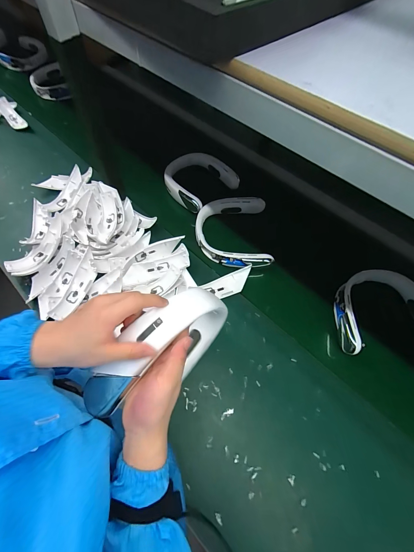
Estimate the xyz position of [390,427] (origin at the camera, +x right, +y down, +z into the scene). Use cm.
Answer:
(35.2, 29.3, 54.9)

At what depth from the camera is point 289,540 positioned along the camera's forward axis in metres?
0.460

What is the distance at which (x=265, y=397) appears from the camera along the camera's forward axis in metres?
0.551

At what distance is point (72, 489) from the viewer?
0.713 ft

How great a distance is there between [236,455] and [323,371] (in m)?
0.251

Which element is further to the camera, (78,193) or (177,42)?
(78,193)

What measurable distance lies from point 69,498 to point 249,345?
0.436m

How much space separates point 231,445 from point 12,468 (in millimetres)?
415

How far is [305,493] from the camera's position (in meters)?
0.490

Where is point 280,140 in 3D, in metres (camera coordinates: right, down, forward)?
(0.083, -0.158, 0.292)

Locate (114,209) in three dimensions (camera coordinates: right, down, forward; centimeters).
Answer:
(-26.4, -19.1, 67.0)

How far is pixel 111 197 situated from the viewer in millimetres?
667

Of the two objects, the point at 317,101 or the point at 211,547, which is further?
the point at 211,547

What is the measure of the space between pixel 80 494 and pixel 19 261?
1.860 feet

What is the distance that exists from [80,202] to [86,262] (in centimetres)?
19.6

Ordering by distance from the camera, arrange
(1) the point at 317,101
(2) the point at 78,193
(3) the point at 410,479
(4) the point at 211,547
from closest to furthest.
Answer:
(1) the point at 317,101
(4) the point at 211,547
(3) the point at 410,479
(2) the point at 78,193

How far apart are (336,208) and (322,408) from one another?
559mm

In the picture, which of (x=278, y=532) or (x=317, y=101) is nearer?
(x=317, y=101)

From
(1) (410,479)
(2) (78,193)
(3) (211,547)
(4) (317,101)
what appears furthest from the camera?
(2) (78,193)

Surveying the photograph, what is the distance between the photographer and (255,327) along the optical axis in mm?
608

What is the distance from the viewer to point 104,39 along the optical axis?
0.369 metres

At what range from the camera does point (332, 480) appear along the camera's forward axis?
1.659 feet

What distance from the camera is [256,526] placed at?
1.514ft
